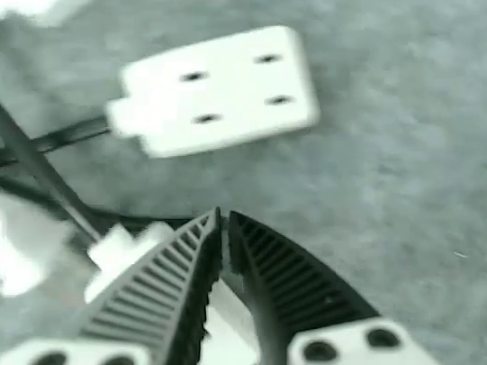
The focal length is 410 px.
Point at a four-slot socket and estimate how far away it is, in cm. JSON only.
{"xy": [219, 90], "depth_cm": 11.5}
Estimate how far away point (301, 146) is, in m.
0.141
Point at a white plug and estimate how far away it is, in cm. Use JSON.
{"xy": [121, 248], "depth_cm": 12.5}
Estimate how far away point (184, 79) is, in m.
0.114
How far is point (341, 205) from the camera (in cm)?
14.5
